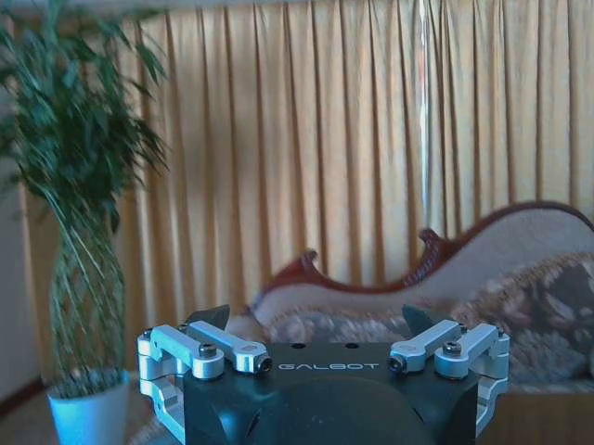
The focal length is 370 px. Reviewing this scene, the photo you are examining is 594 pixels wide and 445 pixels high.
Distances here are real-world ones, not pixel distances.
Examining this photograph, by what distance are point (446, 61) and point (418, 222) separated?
0.99 m

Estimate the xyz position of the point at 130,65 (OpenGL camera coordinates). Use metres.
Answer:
(-1.042, 1.005, -2.248)

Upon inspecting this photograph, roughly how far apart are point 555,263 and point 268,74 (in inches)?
71.32

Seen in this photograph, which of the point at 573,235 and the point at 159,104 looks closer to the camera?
the point at 573,235

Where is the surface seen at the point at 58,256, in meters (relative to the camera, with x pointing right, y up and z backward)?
(-1.037, -0.125, -1.569)

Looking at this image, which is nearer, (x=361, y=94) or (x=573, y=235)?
(x=573, y=235)

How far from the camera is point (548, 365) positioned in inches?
53.69

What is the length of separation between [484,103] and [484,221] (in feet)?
3.08

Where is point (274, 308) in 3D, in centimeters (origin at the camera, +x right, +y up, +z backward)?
(-11.1, -36.7, -165.8)

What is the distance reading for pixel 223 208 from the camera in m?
2.31

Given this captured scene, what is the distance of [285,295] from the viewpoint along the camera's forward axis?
5.559ft

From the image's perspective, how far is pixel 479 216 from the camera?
2244 mm

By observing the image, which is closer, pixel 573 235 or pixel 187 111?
pixel 573 235

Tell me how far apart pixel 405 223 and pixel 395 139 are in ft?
1.70

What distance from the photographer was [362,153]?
224.0 cm

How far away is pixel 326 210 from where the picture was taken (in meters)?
2.27

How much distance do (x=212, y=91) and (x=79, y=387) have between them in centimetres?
175.1

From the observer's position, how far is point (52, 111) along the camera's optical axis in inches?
58.16

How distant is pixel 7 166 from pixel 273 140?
158.8 centimetres

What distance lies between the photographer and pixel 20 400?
2197 mm

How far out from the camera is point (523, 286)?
57.15 inches
